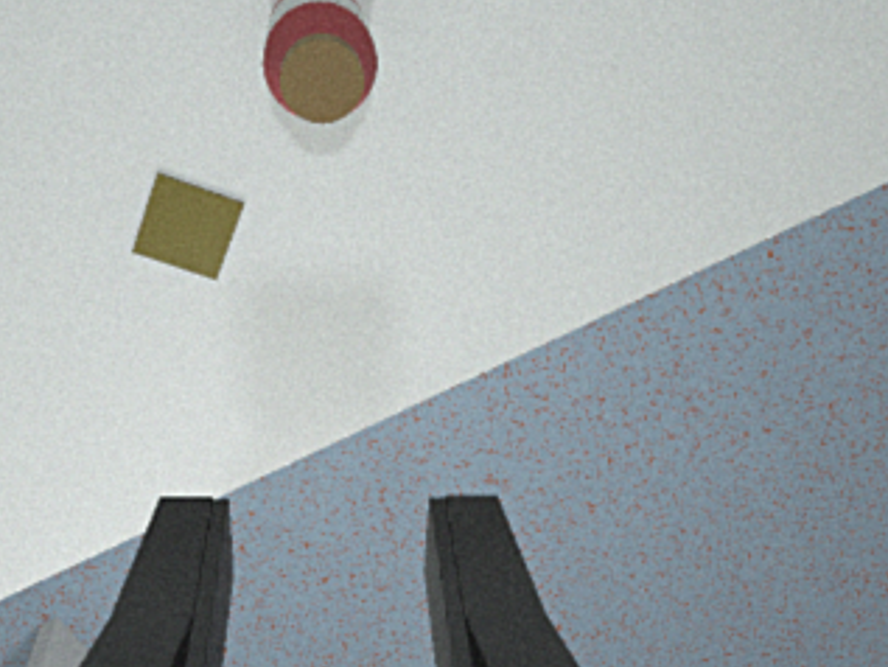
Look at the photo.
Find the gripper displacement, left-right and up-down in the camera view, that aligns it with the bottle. Left: 0.4 centimetres; up: 0.2 centimetres.
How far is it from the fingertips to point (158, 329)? 37.2 centimetres.
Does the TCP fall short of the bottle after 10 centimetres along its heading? Yes.
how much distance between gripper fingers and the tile 34.6 centimetres.
